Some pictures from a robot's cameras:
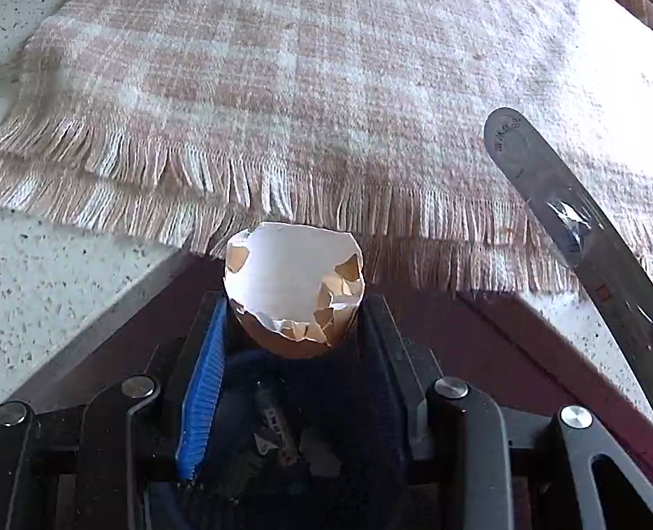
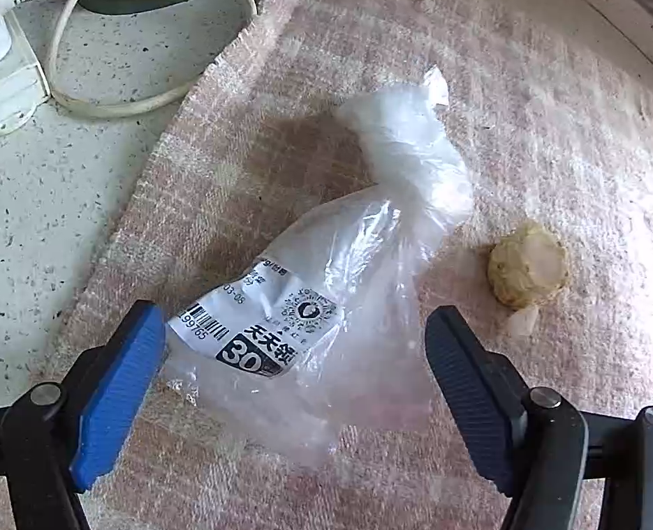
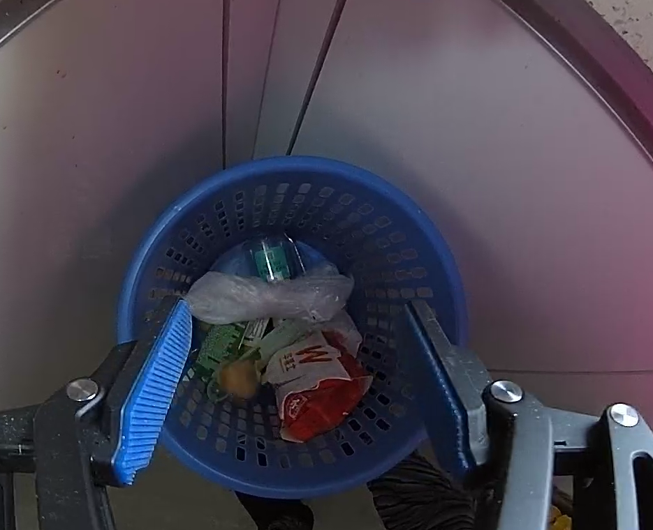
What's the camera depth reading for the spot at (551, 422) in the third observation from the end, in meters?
Depth: 0.075 m.
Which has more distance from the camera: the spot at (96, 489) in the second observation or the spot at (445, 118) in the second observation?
My answer is the spot at (445, 118) in the second observation.
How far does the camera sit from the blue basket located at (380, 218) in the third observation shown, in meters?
It's about 0.346 m away.
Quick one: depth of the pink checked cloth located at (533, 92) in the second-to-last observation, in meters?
Somewhere near 0.253 m.
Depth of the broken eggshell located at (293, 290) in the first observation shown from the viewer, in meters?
Somewhere near 0.120 m.
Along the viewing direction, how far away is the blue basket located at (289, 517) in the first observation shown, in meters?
The blue basket located at (289, 517) in the first observation shown sits about 0.484 m away.
